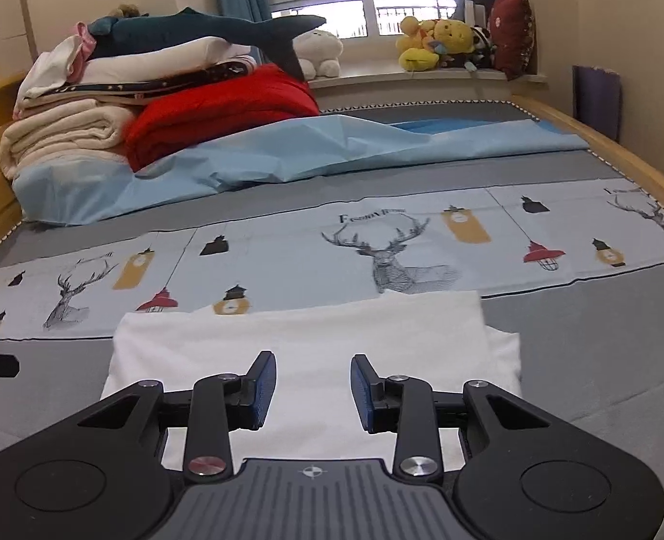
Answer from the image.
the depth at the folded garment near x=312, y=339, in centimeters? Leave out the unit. 41.9
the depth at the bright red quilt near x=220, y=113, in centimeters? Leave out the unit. 82.3
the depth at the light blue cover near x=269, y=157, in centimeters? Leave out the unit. 83.7
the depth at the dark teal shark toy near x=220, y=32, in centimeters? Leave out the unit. 87.8
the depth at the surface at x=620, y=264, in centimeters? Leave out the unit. 43.3
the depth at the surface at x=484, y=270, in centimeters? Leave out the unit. 47.8
